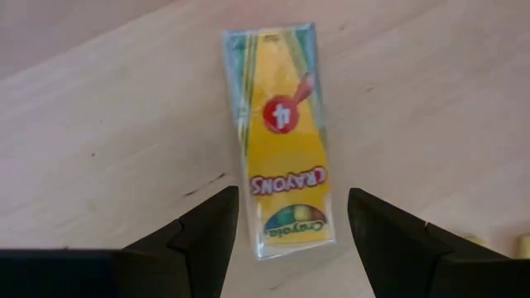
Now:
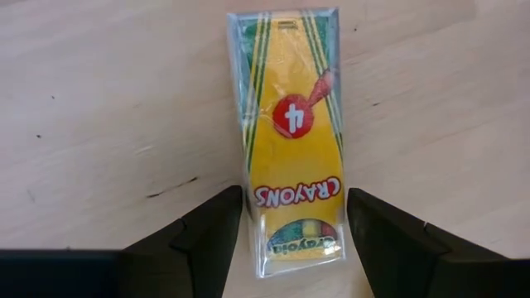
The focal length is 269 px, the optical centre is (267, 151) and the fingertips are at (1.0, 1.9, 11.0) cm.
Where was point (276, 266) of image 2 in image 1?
[273, 248]
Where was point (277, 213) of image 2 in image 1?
[271, 200]
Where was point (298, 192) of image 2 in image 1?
[289, 180]
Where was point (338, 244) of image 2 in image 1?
[328, 228]
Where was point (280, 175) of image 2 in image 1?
[272, 166]
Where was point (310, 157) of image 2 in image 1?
[299, 149]
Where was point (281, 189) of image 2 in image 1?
[273, 178]
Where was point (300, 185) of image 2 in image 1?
[290, 174]
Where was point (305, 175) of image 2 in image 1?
[294, 166]
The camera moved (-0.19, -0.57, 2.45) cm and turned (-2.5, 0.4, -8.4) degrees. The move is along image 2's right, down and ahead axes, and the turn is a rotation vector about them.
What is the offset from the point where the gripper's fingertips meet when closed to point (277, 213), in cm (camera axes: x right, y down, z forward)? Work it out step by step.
Match in image 1: (271, 200)
Lens distortion: small
With the camera's turn undone = (271, 200) rotated by (2.5, -0.4, 8.4) degrees = (263, 188)
Disparity in y = 188 − 213 = -25 px
Pixels from centre = 188 − 151 = 37 px
Depth = (focal length × move down − pixels from centre × move ahead) / disparity = (269 × (-0.57) − 37 × 2.45) / (-25) = (-153.33 − 90.65) / (-25) = -243.98 / (-25) = 9.8 cm
Right of the camera = (x − centre x) × depth / focal length = (277 − 267) × 9.8 / 269 = 0.4 cm
Down from the camera = (y − centre y) × depth / focal length = (213 − 151) × 9.8 / 269 = 2.3 cm
From the fingertips = (right, down, depth) − fingertips = (0.4, 2.3, 9.8) − (1.0, 1.9, 11.0) = (-0.6, 0.4, -1.2) cm
Would the fingertips close on that exact spot? yes
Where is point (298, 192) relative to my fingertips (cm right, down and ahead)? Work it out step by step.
Match in image 1: (289, 180)
Lens distortion: small
With the camera's turn undone = (289, 180) rotated by (2.5, -0.4, 8.4) degrees = (283, 171)
Disparity in y = 171 − 192 = -21 px
Pixels from centre = 171 − 151 = 20 px
Depth = (focal length × move down − pixels from centre × move ahead) / disparity = (269 × (-0.57) − 20 × 2.45) / (-21) = (-153.33 − 49) / (-21) = -202.33 / (-21) = 9.6 cm
Right of the camera = (x − centre x) × depth / focal length = (298 − 267) × 9.6 / 269 = 1.1 cm
Down from the camera = (y − centre y) × depth / focal length = (192 − 151) × 9.6 / 269 = 1.5 cm
From the fingertips = (right, down, depth) − fingertips = (1.1, 1.5, 9.6) − (1.0, 1.9, 11.0) = (0.1, -0.4, -1.4) cm
Would the fingertips close on that exact spot? yes
